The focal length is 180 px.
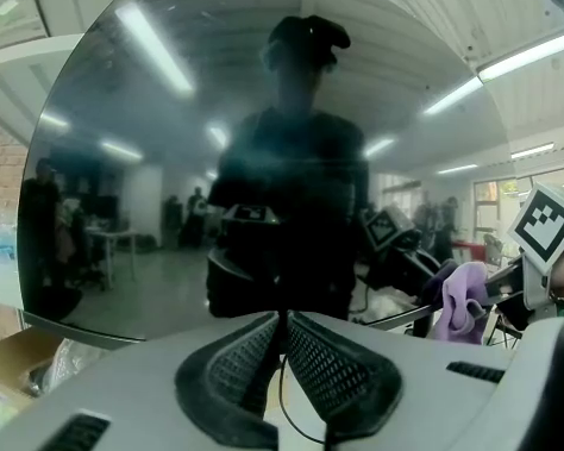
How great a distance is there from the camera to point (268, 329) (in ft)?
0.313

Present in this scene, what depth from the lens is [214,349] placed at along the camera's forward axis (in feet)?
0.207

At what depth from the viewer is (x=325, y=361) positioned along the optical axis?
0.235ft

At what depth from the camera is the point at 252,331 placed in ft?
0.271

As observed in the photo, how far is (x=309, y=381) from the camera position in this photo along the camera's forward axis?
0.265 feet

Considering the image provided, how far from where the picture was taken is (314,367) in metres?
0.079

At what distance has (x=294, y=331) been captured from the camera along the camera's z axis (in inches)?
3.90
